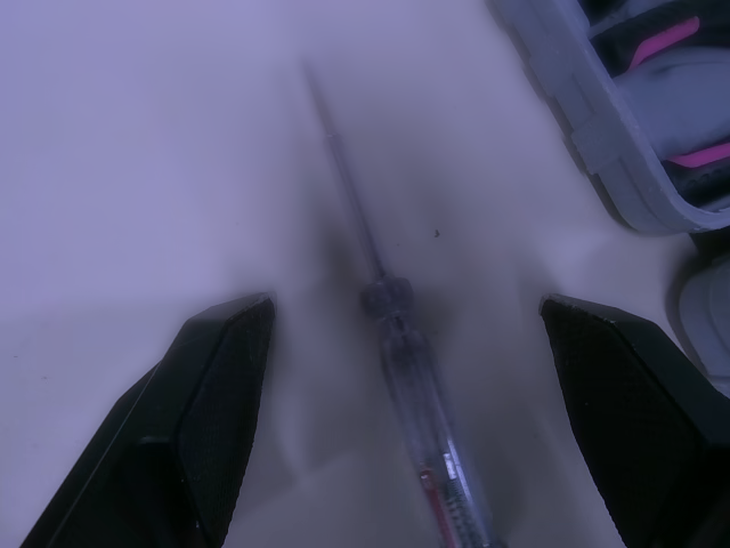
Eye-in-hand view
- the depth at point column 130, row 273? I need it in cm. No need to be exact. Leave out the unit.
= 10
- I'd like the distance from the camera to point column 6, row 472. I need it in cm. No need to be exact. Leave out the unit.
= 8
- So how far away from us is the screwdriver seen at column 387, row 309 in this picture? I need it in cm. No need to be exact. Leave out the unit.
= 10
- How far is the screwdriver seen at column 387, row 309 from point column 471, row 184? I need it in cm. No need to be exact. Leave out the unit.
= 4
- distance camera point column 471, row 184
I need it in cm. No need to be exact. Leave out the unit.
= 12
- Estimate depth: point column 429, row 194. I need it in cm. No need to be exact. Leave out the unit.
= 11
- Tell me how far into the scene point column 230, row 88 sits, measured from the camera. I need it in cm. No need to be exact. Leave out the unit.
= 11
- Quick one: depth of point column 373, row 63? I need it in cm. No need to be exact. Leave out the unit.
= 12
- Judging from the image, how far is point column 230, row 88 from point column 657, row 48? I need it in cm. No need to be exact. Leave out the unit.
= 11
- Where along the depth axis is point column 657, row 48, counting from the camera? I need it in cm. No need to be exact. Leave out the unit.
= 12
